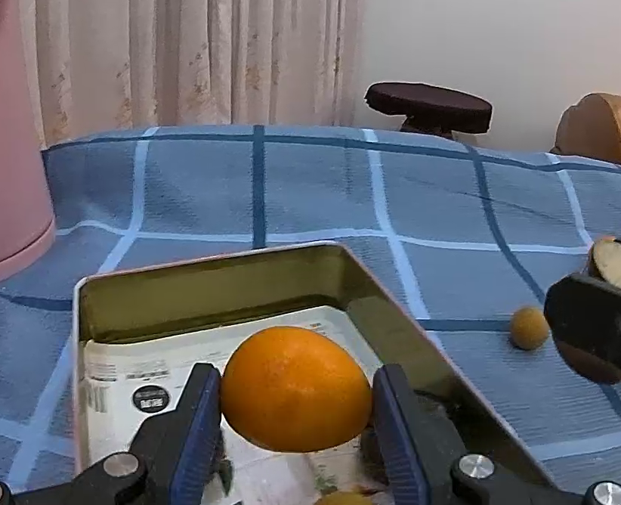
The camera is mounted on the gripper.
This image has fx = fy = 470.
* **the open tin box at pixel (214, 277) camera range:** 252 millimeters.
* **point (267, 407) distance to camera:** 107 millimeters.
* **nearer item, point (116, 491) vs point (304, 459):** Point (116, 491).
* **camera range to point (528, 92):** 2265 millimeters.
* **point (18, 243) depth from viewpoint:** 293 millimeters.
